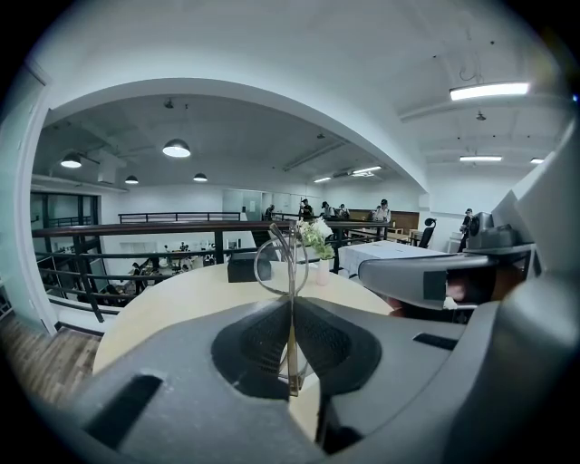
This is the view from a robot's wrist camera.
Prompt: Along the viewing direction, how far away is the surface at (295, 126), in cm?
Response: about 316.4 centimeters

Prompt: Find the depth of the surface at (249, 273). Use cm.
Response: about 59.3 centimeters

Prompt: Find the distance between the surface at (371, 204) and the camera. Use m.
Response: about 5.261 meters

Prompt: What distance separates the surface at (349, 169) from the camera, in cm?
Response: about 512.9 centimeters

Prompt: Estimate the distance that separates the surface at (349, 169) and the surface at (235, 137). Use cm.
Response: about 442.8 centimeters

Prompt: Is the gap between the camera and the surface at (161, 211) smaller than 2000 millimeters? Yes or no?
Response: no

